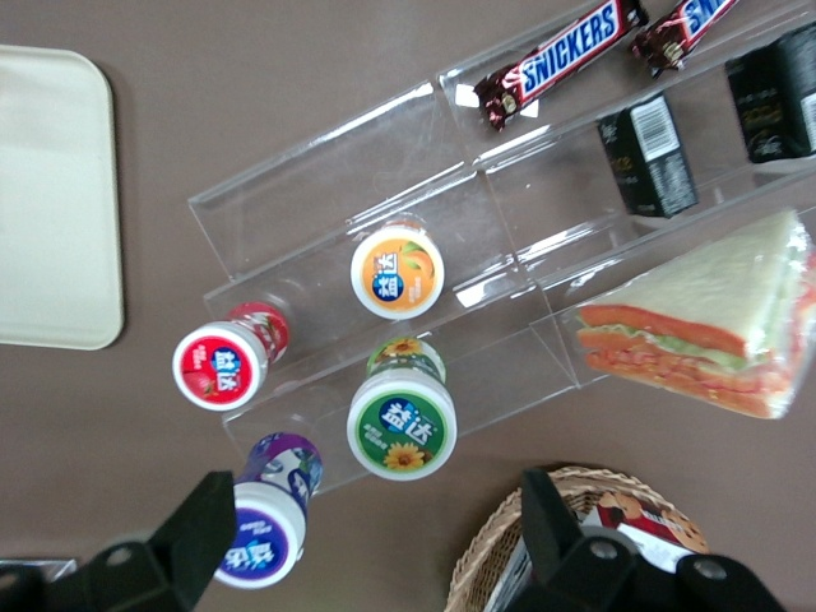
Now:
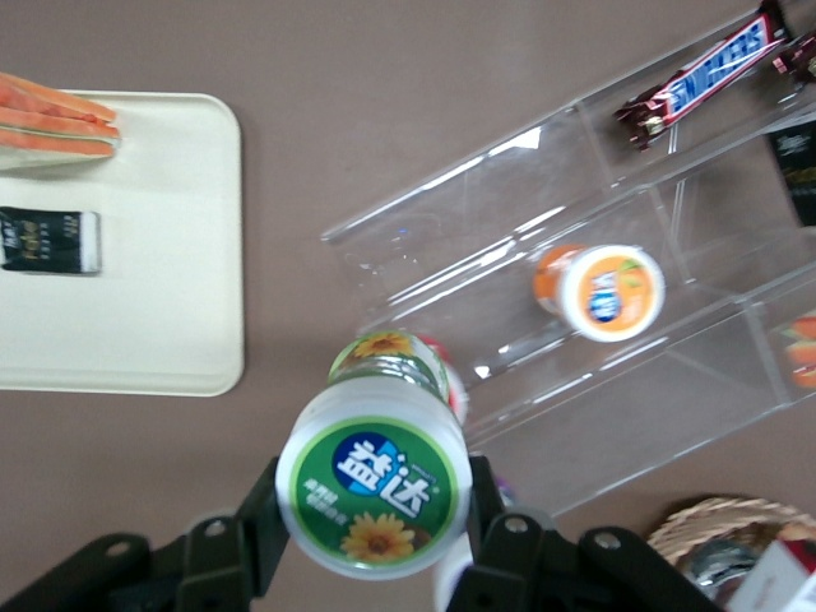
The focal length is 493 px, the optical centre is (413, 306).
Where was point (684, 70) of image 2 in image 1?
[538, 49]
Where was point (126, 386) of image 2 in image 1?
[13, 336]
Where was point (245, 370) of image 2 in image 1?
[125, 325]
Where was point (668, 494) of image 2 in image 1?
[528, 460]
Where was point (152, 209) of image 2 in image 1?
[29, 166]
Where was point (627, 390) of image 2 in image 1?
[487, 362]
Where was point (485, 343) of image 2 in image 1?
[352, 311]
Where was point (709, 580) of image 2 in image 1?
hidden
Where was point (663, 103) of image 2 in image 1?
[516, 83]
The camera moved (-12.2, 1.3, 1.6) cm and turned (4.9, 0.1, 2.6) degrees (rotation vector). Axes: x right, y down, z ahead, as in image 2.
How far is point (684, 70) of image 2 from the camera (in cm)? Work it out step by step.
In image 1: (538, 49)
Lens distortion: small
Corrected for the turn = (538, 49) rotated by (-4.9, -0.1, -2.6) degrees = (522, 95)
Disparity in x = 522 − 684 = -162 px
Pixels from centre = 522 − 413 = 109 px
Depth = (focal length × move right − pixels from centre × move ahead) / disparity = (493 × (-12.2) − 109 × 1.6) / (-162) = (-6014.6 − 174.4) / (-162) = -6189 / (-162) = 38.2 cm
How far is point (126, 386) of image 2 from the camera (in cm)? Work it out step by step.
In image 1: (13, 336)
Lens distortion: small
Corrected for the turn = (13, 336) rotated by (-4.9, -0.1, -2.6) degrees = (10, 397)
Disparity in x = 10 − 126 = -116 px
Pixels from centre = 10 − 413 = -403 px
Depth = (focal length × move right − pixels from centre × move ahead) / disparity = (493 × (-12.2) − (-403) × 1.6) / (-116) = (-6014.6 − (-644.8)) / (-116) = -5369.8 / (-116) = 46.3 cm
